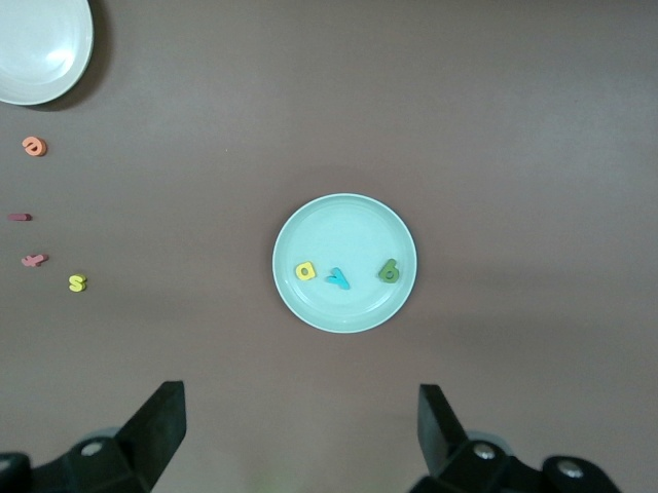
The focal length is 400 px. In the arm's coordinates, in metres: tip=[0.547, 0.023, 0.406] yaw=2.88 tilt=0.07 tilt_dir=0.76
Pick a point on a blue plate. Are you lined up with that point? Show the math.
Blue plate: pixel (343, 259)
Spot straight below the gripper: (330, 241)
Error right in the image ~ 0.018 m
Error up in the image ~ -0.025 m
Image right, in the arm's axes = (cos(yaw), sin(yaw)) = (cos(2.88), sin(2.88)) = (-0.966, 0.259)
Image up, in the arm's axes = (-sin(yaw), cos(yaw)) = (-0.259, -0.966)
Move = error right * image right + error up * image up = 0.018 * (-0.966, 0.259) + (-0.025) * (-0.259, -0.966) = (-0.011, 0.029) m
New position = tip + move = (0.547, 0.023) + (-0.011, 0.029) = (0.536, 0.052) m
Distance to move = sqrt((-0.011)**2 + 0.029**2) = 0.031 m
Lined up (within 0.02 m)? 0.031 >= 0.02, so no
